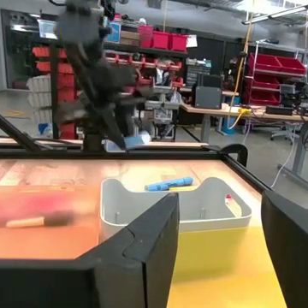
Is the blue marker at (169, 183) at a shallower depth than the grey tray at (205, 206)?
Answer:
no
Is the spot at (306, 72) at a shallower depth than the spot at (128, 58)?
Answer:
no
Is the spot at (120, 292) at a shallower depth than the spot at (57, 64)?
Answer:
yes
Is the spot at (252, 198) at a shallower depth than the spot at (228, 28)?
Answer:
yes
